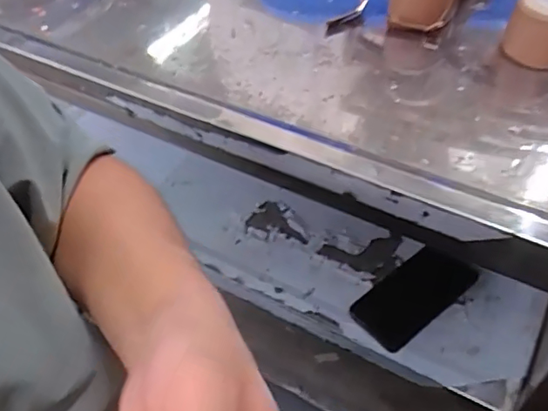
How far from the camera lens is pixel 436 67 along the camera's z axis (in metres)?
0.592

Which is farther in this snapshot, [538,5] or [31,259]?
[538,5]

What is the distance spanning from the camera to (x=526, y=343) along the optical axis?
633 mm

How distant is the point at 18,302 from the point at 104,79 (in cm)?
32.2

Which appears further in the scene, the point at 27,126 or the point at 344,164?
the point at 344,164

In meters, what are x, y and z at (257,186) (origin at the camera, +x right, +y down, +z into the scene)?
(-0.024, -0.027, 0.780)

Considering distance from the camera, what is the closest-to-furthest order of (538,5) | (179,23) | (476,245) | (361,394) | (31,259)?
(31,259), (476,245), (538,5), (179,23), (361,394)

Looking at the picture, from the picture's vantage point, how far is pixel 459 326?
25.60 inches

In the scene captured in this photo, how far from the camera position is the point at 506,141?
0.456 metres

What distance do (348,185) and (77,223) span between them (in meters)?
0.218

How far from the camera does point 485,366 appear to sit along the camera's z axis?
0.618 metres

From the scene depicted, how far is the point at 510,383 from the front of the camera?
59.2 centimetres

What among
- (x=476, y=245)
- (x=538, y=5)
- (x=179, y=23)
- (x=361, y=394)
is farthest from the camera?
(x=361, y=394)

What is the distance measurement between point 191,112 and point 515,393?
447 millimetres

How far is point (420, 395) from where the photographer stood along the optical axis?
0.856m

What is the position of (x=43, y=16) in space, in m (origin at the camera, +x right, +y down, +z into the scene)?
(-0.267, -0.219, 0.631)

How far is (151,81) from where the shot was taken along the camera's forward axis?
1.742 feet

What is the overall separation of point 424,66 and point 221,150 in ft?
0.828

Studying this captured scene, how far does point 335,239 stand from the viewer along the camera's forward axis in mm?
740

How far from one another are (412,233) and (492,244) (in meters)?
0.064

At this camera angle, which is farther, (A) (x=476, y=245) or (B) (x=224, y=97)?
(B) (x=224, y=97)

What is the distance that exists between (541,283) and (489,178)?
0.287 ft

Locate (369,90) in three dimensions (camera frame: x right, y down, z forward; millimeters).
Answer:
(111, -133, 634)
